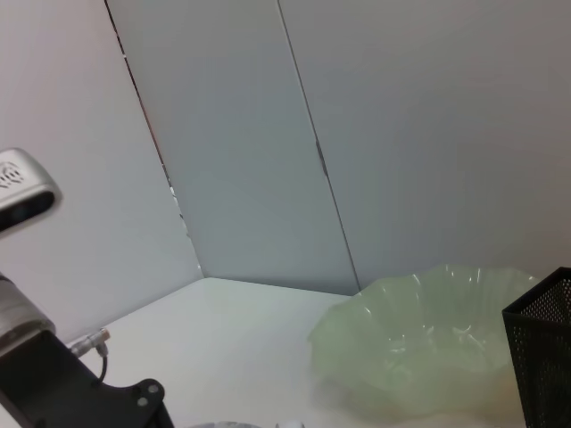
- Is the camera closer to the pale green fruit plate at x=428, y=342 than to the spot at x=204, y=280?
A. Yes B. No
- A
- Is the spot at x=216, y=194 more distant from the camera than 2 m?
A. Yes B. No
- B
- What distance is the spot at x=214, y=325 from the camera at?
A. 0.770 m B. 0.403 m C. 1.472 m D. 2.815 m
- A
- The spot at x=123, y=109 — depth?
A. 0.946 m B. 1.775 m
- A
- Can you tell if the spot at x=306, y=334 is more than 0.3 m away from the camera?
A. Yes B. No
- A
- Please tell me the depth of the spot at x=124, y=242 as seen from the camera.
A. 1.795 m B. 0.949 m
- B
